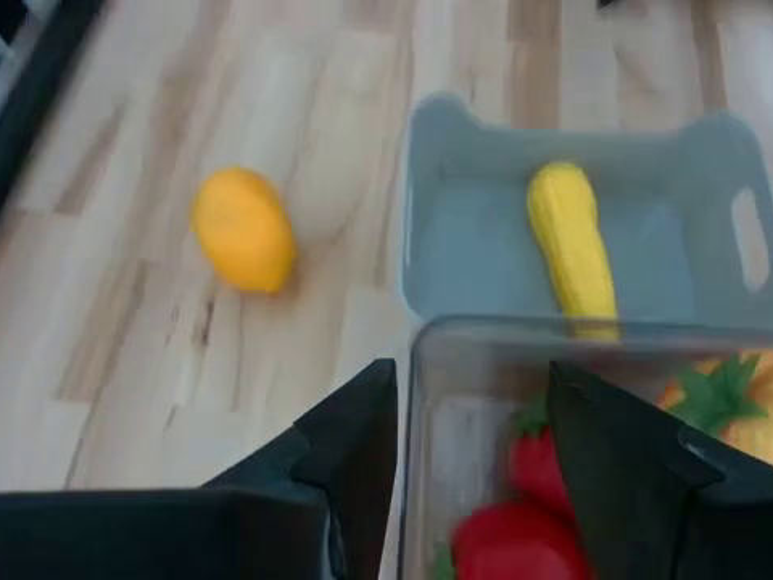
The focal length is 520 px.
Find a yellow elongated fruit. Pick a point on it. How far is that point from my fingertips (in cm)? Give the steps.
Where the fingertips would meet: at (474, 386), depth ≈ 11.0 cm
Yellow elongated fruit: at (561, 198), depth ≈ 31.4 cm
Forward = object depth - fingertip depth = 31.4 - 11.0 = 20.4 cm
Right of the fingertips ≈ 7.1 cm
Down from the fingertips ≈ -7.7 cm
Straight-line distance = sqrt(forward^2 + right^2 + down^2) = sqrt(20.4^2 + 7.1^2 + (-7.7)^2) = 22.9 cm
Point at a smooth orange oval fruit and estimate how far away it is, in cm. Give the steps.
Pixel: (239, 219)
Edge pixels: (217, 172), (273, 292)
Apparent span = sqrt((273 - 217)^2 + (292 - 172)^2) = 132 px
Real span ≈ 7.3 cm
Depth = focal length * real span / apparent span = 520 * 7.3 / 132 = 28.8 cm
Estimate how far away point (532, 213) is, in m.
0.329
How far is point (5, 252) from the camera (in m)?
0.321
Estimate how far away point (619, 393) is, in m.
0.088
